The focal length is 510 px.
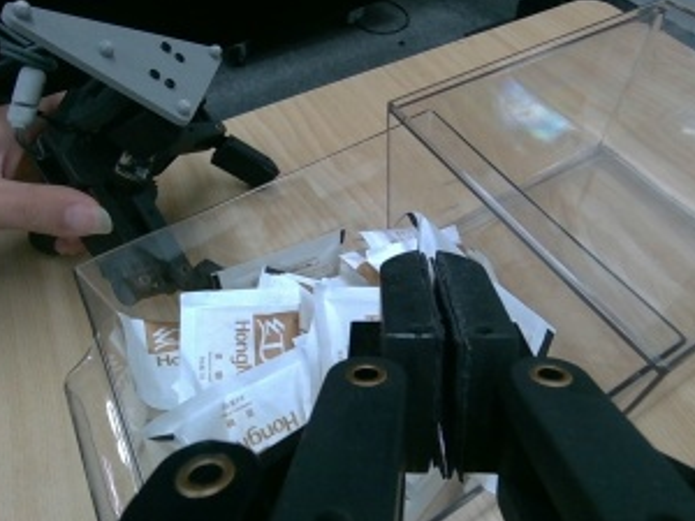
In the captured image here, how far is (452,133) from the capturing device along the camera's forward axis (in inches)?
8.61

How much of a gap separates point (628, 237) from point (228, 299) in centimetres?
24.9

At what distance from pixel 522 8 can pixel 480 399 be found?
1583mm

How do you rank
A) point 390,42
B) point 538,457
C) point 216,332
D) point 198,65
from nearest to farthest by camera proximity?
1. point 538,457
2. point 216,332
3. point 198,65
4. point 390,42

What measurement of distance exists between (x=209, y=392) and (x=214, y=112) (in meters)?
1.378

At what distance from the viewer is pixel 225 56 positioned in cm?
157.8

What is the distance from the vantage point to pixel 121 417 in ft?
0.540

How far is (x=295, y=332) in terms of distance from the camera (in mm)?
214

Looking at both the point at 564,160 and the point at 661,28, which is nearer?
the point at 661,28

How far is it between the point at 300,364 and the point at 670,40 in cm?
27.8

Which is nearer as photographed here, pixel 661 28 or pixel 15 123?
pixel 15 123

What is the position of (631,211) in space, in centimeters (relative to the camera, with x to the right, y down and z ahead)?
(18.9, -3.2, 32.1)

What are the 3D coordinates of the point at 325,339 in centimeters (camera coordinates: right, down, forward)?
(-0.9, 3.2, 20.6)

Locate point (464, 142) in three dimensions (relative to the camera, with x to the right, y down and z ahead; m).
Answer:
(0.051, -0.051, 0.215)

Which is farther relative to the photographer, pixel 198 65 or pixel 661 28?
pixel 661 28

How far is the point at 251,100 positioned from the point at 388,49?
1.538 ft

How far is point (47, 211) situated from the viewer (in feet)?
0.770

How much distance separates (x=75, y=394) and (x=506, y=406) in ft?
0.495

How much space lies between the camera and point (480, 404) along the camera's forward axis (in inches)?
2.99

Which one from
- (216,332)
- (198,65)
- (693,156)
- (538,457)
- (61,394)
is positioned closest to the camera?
(538,457)

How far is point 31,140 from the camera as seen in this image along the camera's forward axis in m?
0.242

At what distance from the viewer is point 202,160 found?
38.1 centimetres

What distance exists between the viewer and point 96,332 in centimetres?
17.8
